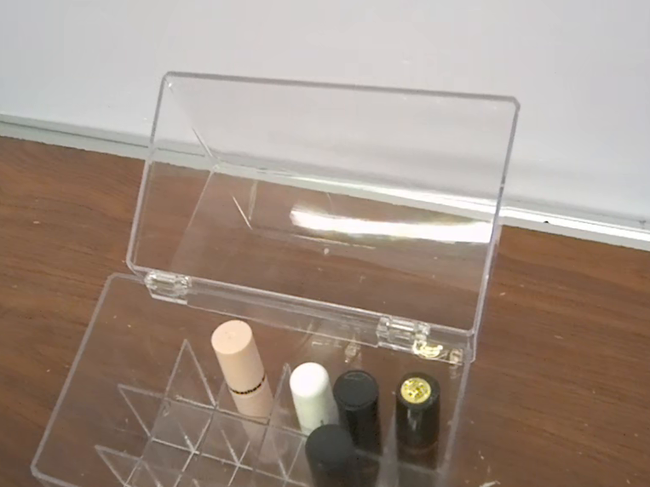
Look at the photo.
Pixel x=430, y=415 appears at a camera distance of 23.7cm.
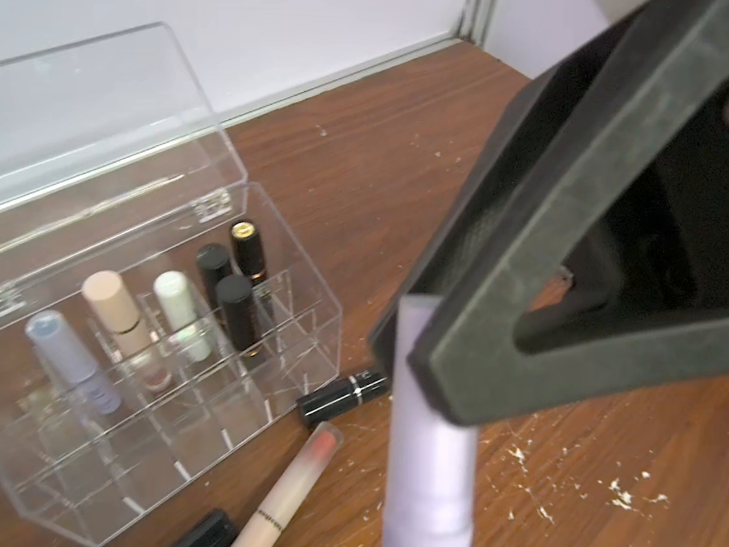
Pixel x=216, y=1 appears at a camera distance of 45.8cm.
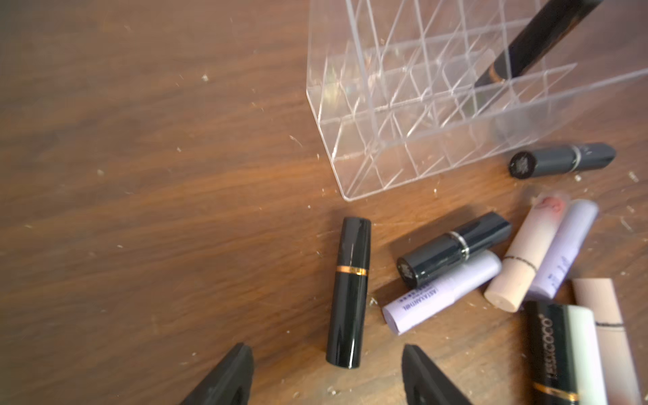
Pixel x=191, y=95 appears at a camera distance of 16.9cm.
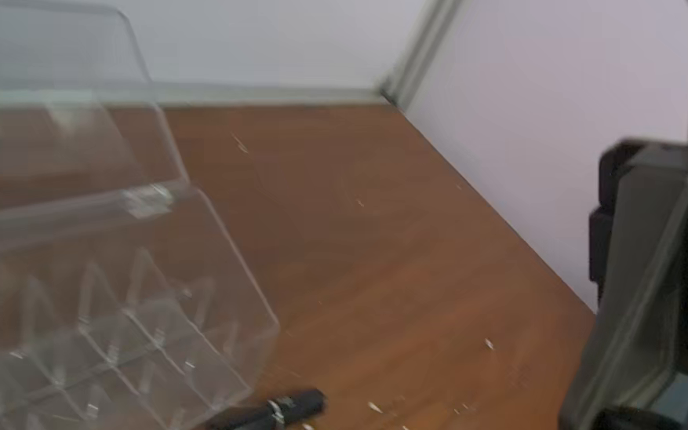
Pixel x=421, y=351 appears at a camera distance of 47.9cm.
